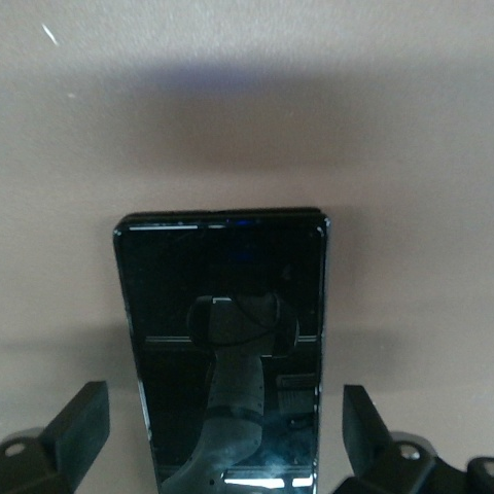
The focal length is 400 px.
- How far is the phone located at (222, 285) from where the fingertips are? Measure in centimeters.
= 5.3
